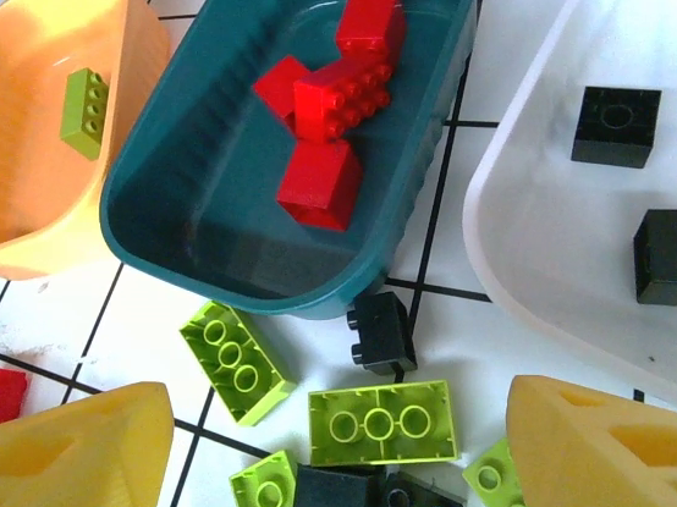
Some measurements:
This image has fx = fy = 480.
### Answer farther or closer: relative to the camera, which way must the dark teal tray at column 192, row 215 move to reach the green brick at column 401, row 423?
Closer

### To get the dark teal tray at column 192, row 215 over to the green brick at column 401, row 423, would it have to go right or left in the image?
Right

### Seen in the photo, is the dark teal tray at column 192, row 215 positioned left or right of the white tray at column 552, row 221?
Left

